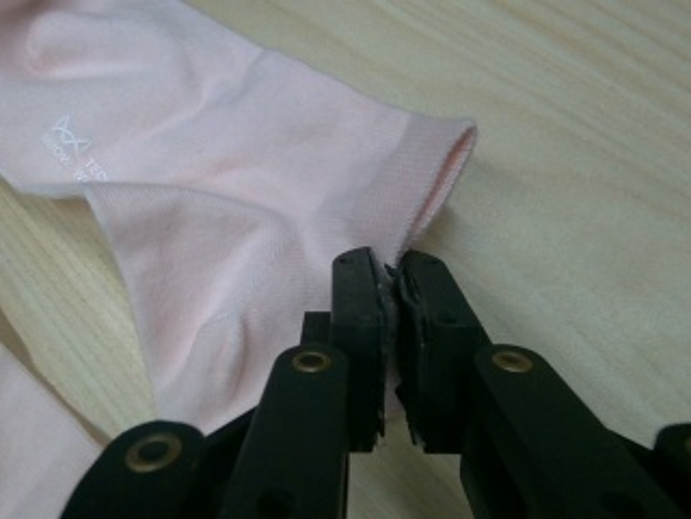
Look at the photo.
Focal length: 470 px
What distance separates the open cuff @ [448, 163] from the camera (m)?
about 0.095 m
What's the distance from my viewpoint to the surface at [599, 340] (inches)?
about 4.2 in
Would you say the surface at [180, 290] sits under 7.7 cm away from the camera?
no
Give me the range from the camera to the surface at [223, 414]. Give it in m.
about 0.094 m
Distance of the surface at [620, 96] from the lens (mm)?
about 125 mm
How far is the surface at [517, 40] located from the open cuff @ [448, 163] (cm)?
about 6.5 cm
